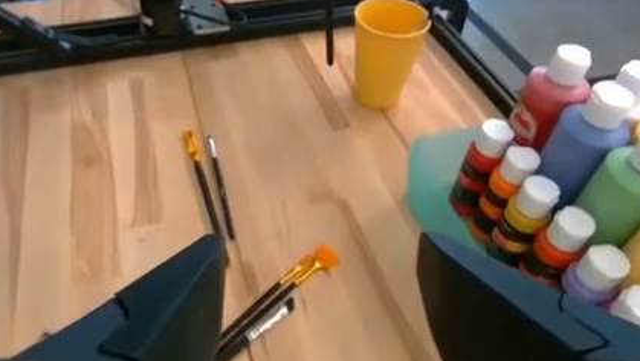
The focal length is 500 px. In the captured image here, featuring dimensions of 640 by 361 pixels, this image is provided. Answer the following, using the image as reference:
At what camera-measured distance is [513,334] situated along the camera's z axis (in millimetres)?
75

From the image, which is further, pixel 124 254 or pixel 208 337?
pixel 124 254

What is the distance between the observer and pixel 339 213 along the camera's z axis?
0.488 m

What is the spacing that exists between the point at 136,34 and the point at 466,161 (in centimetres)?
45.6

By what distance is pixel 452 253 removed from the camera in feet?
0.313

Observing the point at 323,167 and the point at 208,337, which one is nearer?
the point at 208,337

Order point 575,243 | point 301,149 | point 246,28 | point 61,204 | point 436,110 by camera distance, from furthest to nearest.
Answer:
1. point 246,28
2. point 436,110
3. point 301,149
4. point 61,204
5. point 575,243

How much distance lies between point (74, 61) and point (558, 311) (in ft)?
2.174

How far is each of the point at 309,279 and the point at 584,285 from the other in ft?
0.685

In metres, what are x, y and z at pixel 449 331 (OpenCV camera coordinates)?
(0.024, 0.028, 0.094)

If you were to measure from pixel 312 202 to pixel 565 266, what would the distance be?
22.5 cm

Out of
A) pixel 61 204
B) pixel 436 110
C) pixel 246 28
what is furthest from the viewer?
pixel 246 28

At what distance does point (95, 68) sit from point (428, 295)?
0.620m

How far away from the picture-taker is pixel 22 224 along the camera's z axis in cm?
44.6

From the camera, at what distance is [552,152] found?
0.404 metres

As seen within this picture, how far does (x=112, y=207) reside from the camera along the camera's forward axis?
46.9 centimetres

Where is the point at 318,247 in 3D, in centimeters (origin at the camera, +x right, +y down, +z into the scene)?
(-0.2, 6.0, 45.8)

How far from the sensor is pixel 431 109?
0.604 metres

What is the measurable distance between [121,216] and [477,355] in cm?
43.5

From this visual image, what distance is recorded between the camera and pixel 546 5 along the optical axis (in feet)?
8.404

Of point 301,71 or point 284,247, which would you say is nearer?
point 284,247

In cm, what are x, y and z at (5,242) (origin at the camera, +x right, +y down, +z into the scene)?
(-28.6, 5.6, 43.1)

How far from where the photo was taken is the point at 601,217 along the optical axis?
0.371m
